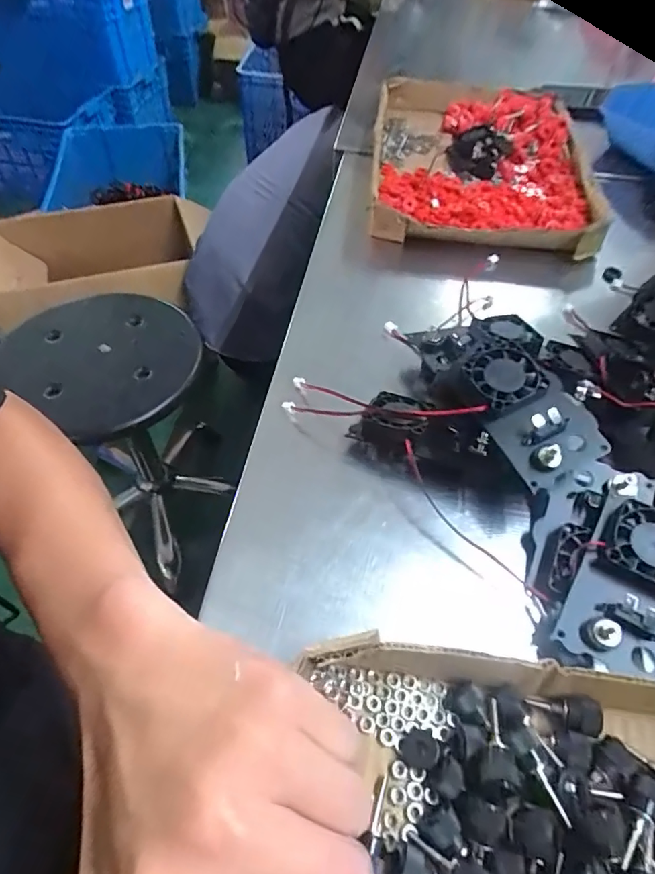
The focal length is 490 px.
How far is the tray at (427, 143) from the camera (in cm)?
53.1
